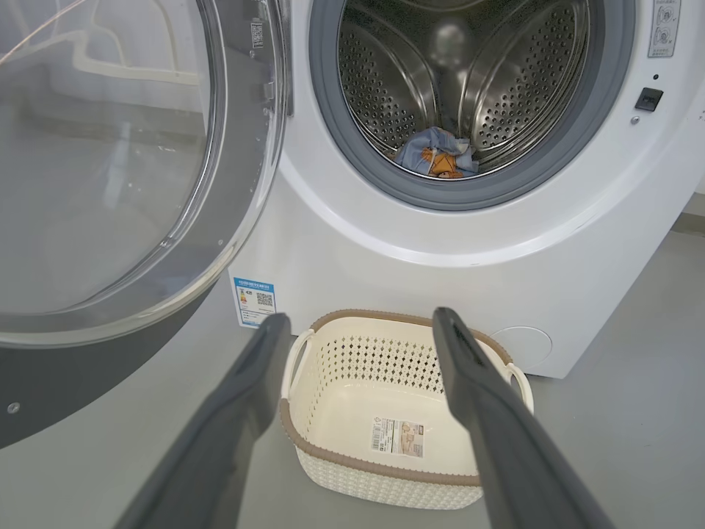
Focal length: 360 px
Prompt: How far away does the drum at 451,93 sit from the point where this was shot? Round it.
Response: About 0.67 meters from the camera.

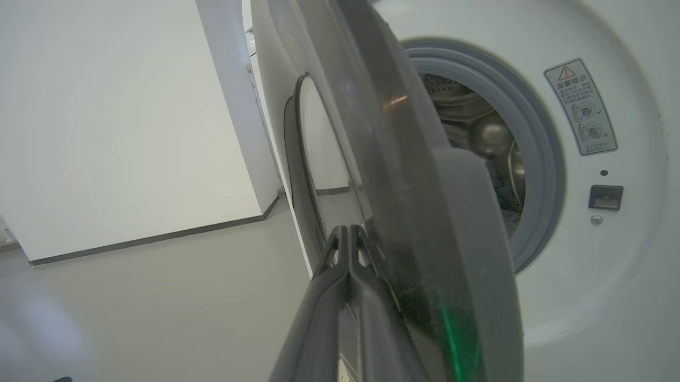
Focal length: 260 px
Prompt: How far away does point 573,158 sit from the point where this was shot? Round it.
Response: About 0.21 meters from the camera.

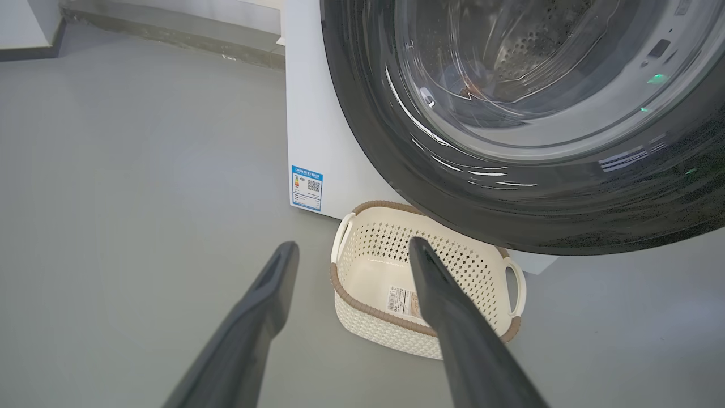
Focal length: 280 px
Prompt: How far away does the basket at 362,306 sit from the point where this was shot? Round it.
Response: About 0.35 meters from the camera.

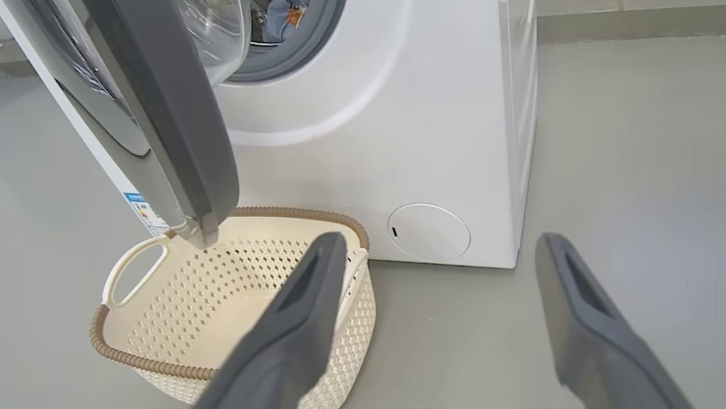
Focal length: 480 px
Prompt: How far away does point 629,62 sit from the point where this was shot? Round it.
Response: About 0.94 meters from the camera.

